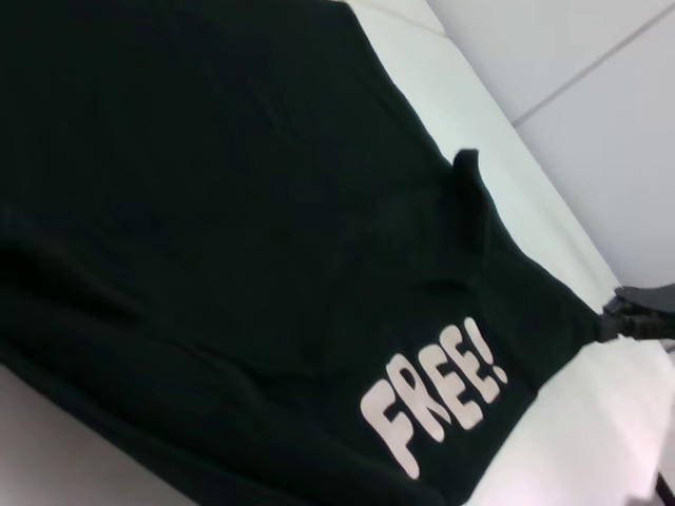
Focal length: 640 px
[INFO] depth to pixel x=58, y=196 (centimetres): 26.3
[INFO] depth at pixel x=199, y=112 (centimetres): 36.6
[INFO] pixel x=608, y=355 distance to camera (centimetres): 67.8
